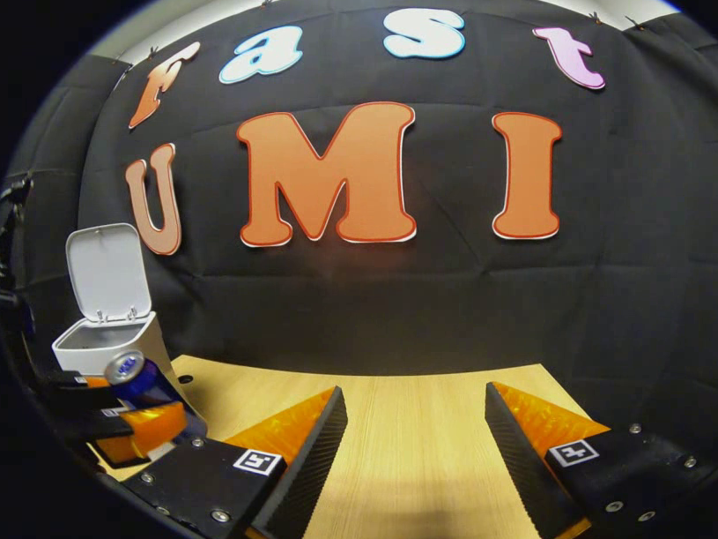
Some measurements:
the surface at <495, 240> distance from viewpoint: 48.0 cm
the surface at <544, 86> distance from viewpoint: 36.5 cm
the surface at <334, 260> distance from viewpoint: 54.1 cm
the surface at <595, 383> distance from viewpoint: 49.8 cm
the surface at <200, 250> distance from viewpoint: 57.7 cm
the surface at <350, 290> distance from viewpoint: 55.6 cm
